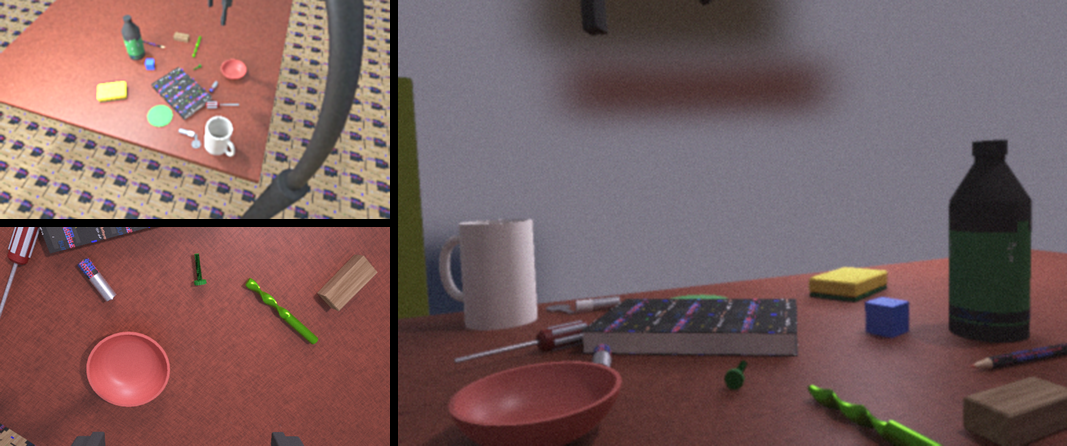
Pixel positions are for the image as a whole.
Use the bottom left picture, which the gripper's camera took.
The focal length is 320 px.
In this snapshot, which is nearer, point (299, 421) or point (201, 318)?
point (201, 318)

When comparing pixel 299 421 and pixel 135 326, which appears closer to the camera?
pixel 135 326

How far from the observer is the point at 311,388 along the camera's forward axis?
44.4cm

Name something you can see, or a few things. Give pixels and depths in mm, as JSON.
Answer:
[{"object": "block", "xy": [347, 281], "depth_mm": 378}, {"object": "bowl", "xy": [128, 368], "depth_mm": 395}, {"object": "screwdriver", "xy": [19, 252], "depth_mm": 322}, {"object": "bolt", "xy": [198, 271], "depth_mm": 362}, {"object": "battery", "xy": [97, 279], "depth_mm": 346}]

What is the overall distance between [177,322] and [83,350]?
118 mm

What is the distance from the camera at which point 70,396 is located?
0.40 meters

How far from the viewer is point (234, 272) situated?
377 millimetres

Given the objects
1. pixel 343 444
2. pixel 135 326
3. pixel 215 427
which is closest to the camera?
pixel 135 326

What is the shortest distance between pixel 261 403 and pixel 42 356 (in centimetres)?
28.9

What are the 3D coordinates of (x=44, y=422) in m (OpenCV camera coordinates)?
(-0.194, 0.111, 0.408)

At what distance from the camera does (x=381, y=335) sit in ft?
1.41

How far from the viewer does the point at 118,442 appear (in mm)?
432

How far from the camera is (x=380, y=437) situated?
0.49 meters

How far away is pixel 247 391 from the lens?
43.2cm

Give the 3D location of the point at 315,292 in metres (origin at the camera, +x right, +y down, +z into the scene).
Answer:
(0.151, -0.055, 0.398)

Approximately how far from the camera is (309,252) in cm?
38.0

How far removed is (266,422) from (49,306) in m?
0.32

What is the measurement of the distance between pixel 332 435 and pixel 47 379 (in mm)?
408
